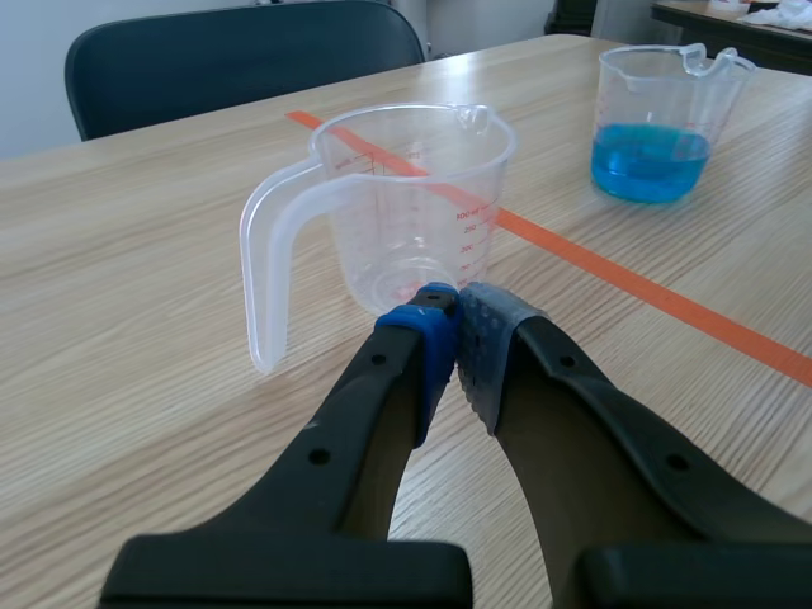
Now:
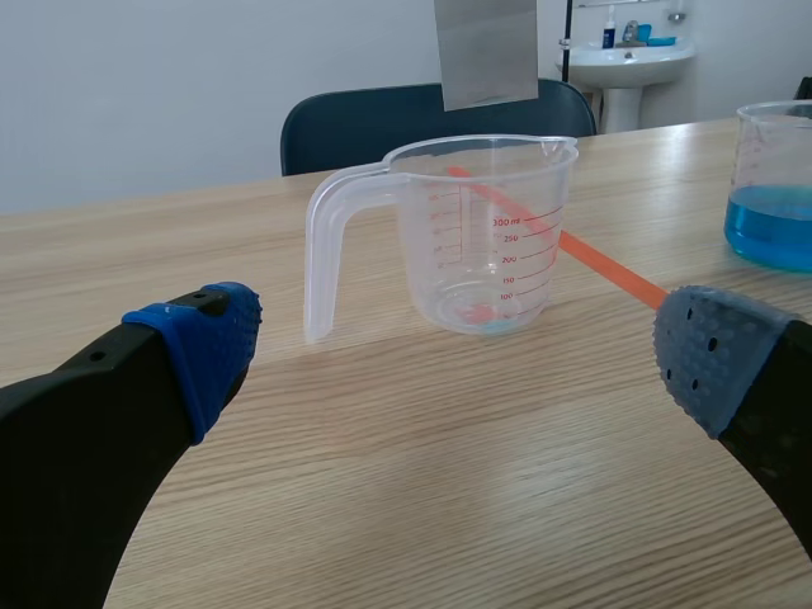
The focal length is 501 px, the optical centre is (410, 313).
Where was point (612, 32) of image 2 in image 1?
out of view
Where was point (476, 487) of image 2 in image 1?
[508, 486]
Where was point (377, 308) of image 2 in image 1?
[309, 308]
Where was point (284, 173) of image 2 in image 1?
[84, 135]
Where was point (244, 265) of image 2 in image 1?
[111, 279]
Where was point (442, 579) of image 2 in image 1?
[525, 587]
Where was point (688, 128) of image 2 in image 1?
[505, 50]
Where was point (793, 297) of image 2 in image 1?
[661, 229]
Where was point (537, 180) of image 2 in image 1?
[492, 170]
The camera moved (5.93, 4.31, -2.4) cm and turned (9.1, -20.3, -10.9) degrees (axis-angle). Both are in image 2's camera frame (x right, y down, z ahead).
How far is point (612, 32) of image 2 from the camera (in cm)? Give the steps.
Match in image 1: out of view, so can't triangulate
Depth ≈ 209.2 cm
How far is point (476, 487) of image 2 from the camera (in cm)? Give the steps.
Match in image 1: (508, 486)
Lens distortion: small
Corrected for the turn = (508, 486) rotated by (-9.1, 20.3, 10.9) degrees = (678, 653)
Parallax in x = 678 - 476 = 202 px
Pixels from centre = 678 - 410 = 268 px
Depth = (focal length × move right - pixels from centre × move ahead) / parallax = (501 × 5.93 - 268 × (-2.4)) / 202 = (2970.93 - (-643.2)) / 202 = 3614.13 / 202 = 17.9 cm
